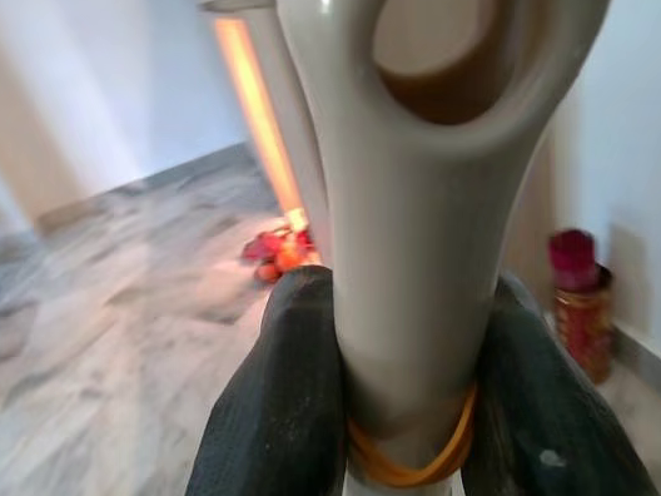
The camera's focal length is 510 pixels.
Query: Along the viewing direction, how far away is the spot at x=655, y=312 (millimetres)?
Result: 847
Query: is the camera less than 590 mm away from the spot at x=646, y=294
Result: No
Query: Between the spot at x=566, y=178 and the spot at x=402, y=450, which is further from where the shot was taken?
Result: spot at x=566, y=178
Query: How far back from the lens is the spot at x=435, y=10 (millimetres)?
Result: 81
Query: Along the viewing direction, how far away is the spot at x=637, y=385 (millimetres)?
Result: 918
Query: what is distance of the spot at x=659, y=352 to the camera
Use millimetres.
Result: 866
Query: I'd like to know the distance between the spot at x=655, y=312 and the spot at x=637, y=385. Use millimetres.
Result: 162
